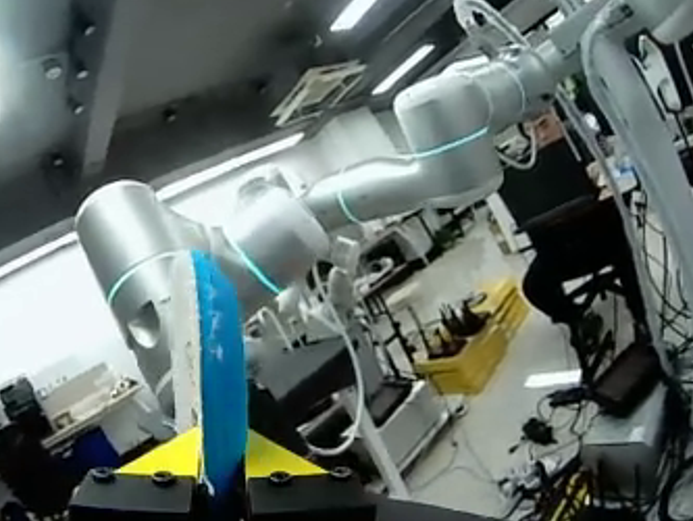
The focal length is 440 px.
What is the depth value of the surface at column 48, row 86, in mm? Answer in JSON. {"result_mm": 2774}
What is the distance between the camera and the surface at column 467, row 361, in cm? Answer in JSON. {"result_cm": 226.8}
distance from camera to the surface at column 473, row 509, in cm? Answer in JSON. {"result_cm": 142.4}
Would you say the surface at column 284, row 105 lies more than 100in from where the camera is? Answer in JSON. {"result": true}
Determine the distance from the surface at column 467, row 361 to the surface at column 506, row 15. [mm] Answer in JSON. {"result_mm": 4463}
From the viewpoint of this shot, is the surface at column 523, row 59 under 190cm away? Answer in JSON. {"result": true}
